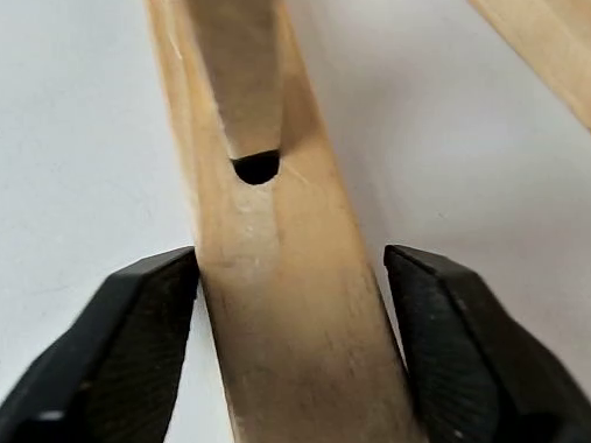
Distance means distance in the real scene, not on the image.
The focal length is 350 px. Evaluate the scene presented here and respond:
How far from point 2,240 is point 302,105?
9.9 cm

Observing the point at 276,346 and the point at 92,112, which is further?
the point at 92,112

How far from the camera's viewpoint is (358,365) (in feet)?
0.264

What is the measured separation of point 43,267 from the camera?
104mm

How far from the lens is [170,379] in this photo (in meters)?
0.075

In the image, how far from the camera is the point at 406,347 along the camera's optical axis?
83 mm

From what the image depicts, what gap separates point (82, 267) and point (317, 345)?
0.248 ft

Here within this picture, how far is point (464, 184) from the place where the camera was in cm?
12.2

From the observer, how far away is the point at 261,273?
0.279 feet

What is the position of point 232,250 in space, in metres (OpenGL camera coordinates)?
(-0.016, -0.007, -0.086)

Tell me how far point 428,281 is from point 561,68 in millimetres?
124

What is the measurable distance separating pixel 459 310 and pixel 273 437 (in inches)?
1.90

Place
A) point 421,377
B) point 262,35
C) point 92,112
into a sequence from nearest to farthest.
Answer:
point 262,35 → point 421,377 → point 92,112

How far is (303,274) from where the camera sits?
8.5 centimetres

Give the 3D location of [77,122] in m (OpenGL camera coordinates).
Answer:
(-0.073, 0.033, -0.118)

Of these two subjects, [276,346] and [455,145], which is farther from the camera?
[455,145]

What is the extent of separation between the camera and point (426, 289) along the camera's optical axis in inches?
2.87

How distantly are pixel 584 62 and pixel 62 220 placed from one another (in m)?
0.191

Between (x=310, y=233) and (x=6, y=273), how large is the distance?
0.092 metres

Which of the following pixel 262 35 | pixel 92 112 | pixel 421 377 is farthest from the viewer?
pixel 92 112

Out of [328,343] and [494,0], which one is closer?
[328,343]

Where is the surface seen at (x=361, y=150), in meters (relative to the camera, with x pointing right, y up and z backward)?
(0.022, 0.024, -0.120)

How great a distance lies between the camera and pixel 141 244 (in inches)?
4.27
